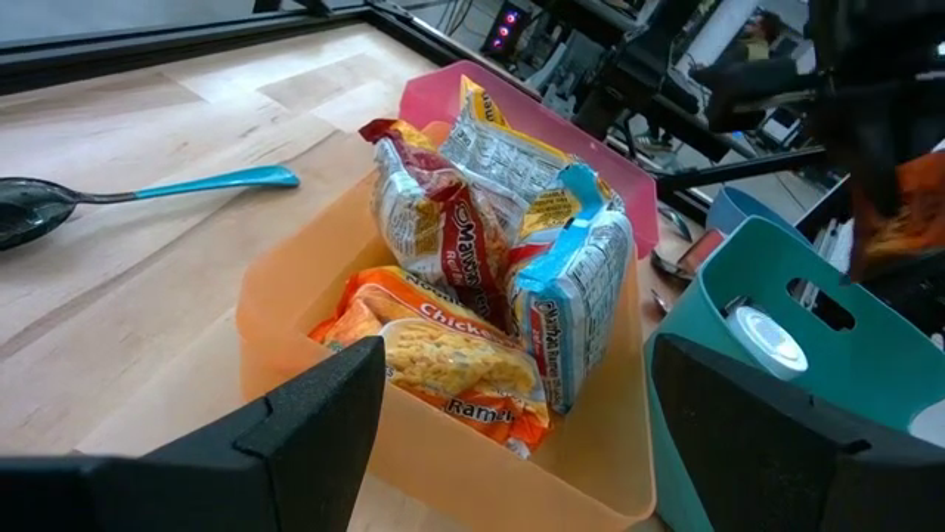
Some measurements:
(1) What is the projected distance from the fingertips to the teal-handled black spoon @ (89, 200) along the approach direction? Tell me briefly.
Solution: Around 5.5 inches to go.
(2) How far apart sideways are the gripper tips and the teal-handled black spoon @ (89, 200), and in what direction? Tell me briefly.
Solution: From here, 8.2 inches to the left.
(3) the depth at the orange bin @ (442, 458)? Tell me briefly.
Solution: 7.6 inches.
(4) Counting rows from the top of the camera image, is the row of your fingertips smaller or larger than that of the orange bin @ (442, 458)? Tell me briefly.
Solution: The row number is smaller for the fingertips.
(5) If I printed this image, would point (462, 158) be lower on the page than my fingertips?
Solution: No.
